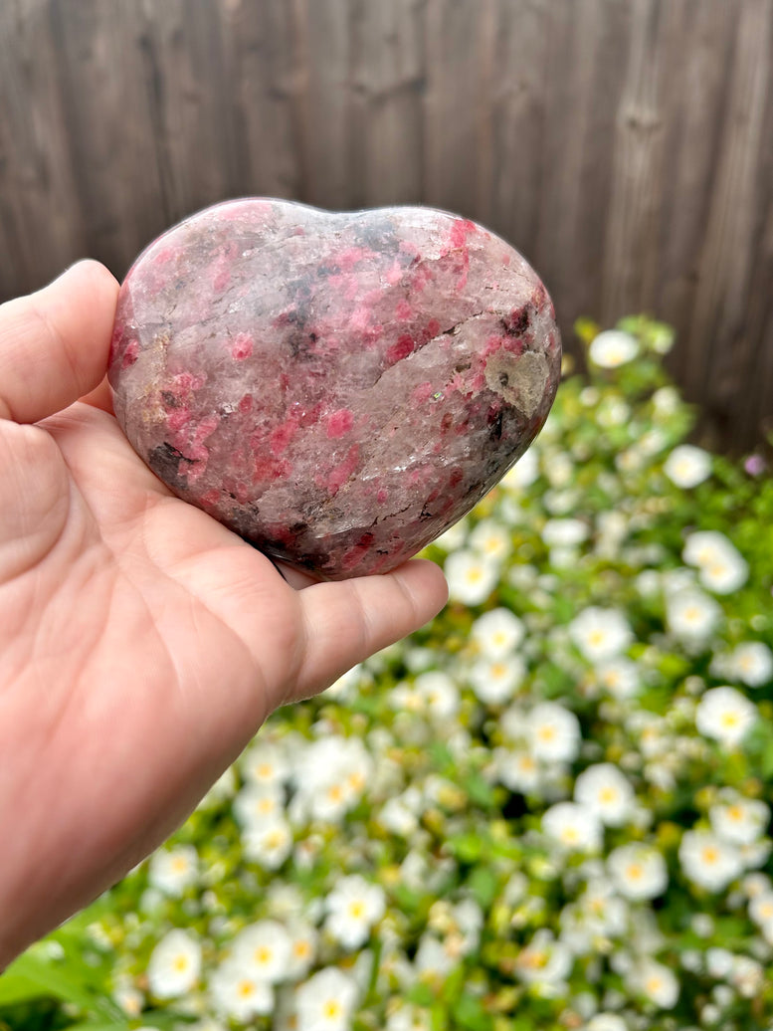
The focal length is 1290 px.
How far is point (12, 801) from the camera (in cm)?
19.5
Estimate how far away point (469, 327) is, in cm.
23.1
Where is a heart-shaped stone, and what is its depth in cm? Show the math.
Pixel: (332, 372)
Endpoints: (112, 363), (554, 384)
Size in the image = √((554 - 112)² + (384 - 363)²) = 442 px
Real size ≈ 8.0 cm
Depth = focal length × real size / size in the image = 1290 × 8.0 / 442 = 23.3 cm
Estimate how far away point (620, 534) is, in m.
0.334
